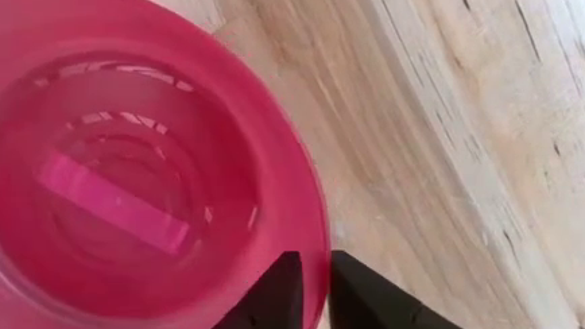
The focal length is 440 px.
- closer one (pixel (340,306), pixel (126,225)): pixel (340,306)
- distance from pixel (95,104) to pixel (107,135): 0.009 m
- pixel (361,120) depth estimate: 0.144 m
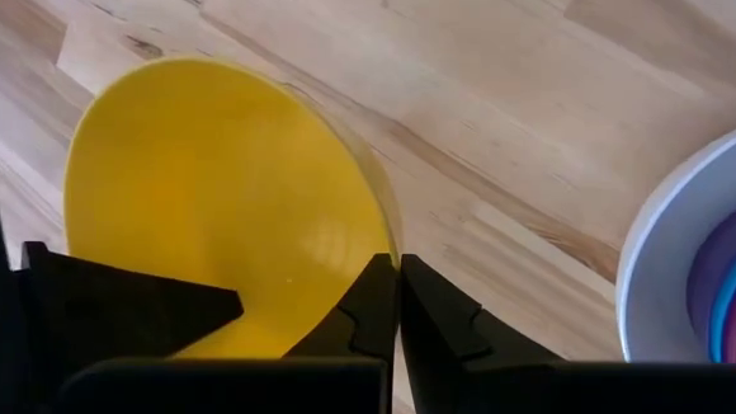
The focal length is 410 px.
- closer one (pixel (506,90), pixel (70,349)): pixel (70,349)
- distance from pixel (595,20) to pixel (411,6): 0.088 m
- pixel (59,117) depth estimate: 0.305 m
